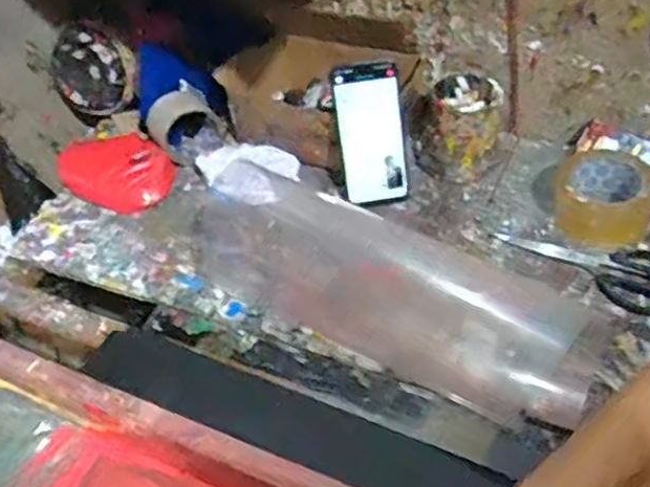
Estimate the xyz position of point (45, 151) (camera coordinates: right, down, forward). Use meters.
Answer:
(-0.401, -0.132, 0.989)

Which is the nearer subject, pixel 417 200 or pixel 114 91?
pixel 417 200

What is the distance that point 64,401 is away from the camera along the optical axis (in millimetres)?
618

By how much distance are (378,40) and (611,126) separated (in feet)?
1.013

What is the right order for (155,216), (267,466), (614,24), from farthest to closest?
1. (155,216)
2. (614,24)
3. (267,466)

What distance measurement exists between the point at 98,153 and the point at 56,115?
237 mm

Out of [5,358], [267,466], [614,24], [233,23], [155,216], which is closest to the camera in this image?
[267,466]

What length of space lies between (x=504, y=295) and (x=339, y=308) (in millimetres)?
211

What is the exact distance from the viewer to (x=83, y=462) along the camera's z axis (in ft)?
1.932

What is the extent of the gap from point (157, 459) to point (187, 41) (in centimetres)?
61.5

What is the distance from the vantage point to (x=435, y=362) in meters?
0.632

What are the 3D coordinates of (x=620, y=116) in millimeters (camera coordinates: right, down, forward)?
(355, -152, 785)

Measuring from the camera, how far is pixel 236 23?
0.928 metres

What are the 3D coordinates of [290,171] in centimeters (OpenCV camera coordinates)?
(-4.1, -8.8, 82.3)

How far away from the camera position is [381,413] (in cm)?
59.8

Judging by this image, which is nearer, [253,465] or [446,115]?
[253,465]

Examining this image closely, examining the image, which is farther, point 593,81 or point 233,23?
point 233,23

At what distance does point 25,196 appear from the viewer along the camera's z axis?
94.7 cm

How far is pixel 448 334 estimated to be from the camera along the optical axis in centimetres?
61.1

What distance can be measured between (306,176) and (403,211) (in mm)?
131

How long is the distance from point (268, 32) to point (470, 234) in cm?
40.9

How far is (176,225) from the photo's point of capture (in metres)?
0.803

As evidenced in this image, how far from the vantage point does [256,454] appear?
1.764 ft
